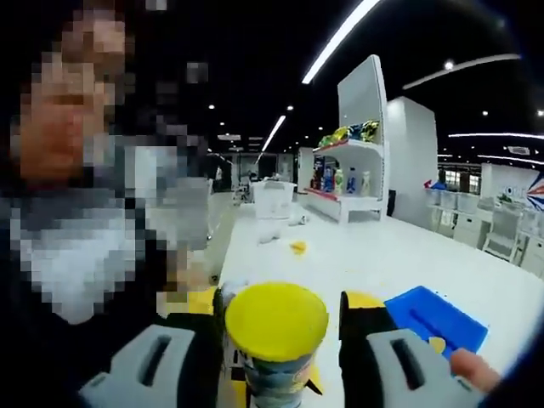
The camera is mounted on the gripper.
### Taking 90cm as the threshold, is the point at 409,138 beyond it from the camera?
yep

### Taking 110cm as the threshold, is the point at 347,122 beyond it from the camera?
yep

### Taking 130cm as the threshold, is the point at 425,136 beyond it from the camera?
yep

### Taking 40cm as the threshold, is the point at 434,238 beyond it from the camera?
yep

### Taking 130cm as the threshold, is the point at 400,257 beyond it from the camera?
nope

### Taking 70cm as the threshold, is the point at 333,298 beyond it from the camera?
nope

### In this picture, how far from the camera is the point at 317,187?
around 153cm

